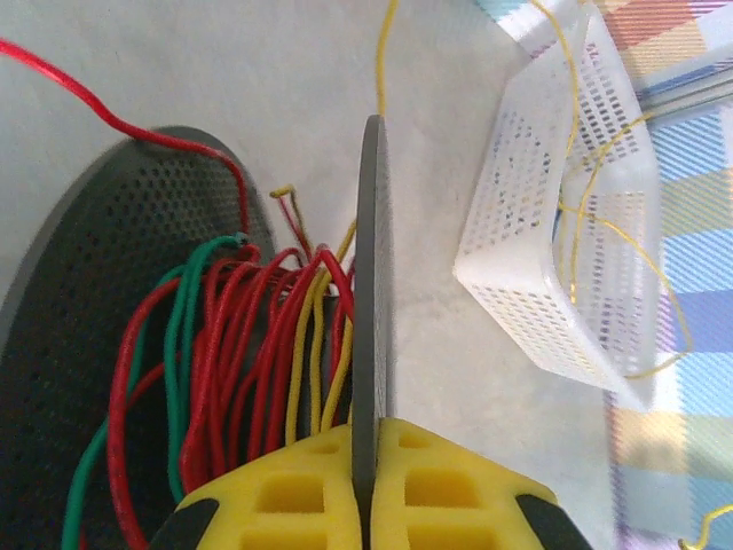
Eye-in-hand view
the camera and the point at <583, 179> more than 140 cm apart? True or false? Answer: False
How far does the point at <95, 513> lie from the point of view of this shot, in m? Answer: 0.132 m
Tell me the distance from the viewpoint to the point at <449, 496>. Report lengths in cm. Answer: 7.2 cm
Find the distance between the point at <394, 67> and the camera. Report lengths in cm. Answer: 37.9 cm
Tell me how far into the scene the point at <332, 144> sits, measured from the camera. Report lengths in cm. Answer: 31.8 cm
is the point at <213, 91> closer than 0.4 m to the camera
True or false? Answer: True
